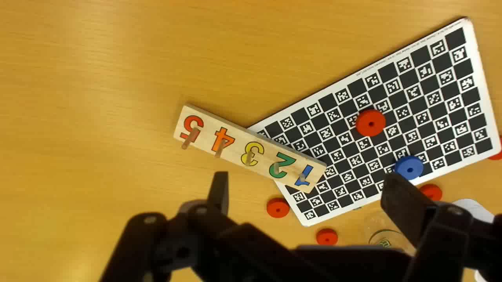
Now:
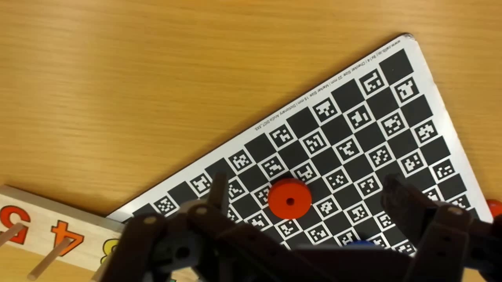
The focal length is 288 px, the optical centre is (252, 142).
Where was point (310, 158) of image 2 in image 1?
[387, 96]
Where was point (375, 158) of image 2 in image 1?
[430, 99]
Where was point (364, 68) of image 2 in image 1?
[434, 38]
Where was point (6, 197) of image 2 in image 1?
[191, 109]
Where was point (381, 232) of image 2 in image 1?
[425, 151]
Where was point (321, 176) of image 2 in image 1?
[392, 109]
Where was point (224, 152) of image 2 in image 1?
[333, 89]
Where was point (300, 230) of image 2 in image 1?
[371, 146]
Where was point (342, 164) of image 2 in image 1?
[408, 102]
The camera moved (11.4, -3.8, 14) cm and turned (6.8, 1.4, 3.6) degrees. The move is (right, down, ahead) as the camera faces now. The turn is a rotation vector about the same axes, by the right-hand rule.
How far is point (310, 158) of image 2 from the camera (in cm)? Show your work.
Same point in image 1: (387, 96)
Lens distortion: small
Without the rotation = (387, 96) rotated by (-6.8, -1.4, -3.6) degrees = (375, 123)
Disparity in x = 375 - 310 = 65 px
Pixels from centre = 375 - 252 = 123 px
Depth = (focal length * move right - pixels from centre * move ahead) / disparity = (288 * 11.4 - 123 * 14) / 65 = (3283.2 - 1722) / 65 = 1561.2 / 65 = 24.0 cm
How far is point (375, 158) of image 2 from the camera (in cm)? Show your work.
Same point in image 1: (430, 99)
Lens distortion: small
Without the rotation = (430, 99) rotated by (-6.8, -1.4, -3.6) degrees = (416, 123)
Disparity in x = 416 - 375 = 41 px
Pixels from centre = 416 - 252 = 164 px
Depth = (focal length * move right - pixels from centre * move ahead) / disparity = (288 * 11.4 - 164 * 14) / 41 = (3283.2 - 2296) / 41 = 987.2 / 41 = 24.1 cm
